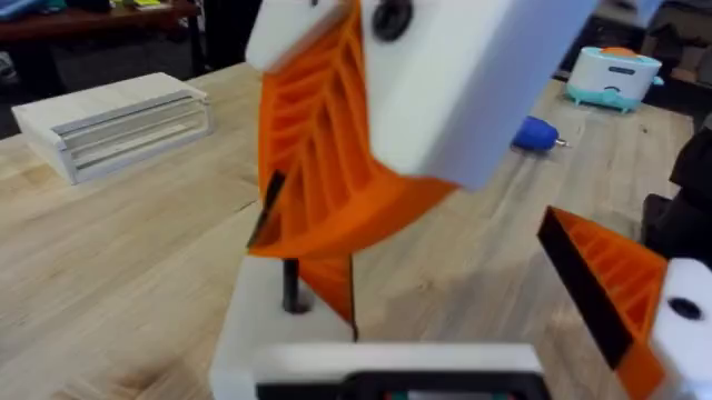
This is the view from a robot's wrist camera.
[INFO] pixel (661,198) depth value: 0.486 metres.
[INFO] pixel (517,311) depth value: 0.358 metres.
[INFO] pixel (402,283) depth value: 0.372 metres.
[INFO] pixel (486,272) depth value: 0.394 metres.
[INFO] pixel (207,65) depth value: 2.751 metres.
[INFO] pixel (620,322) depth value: 0.129 metres.
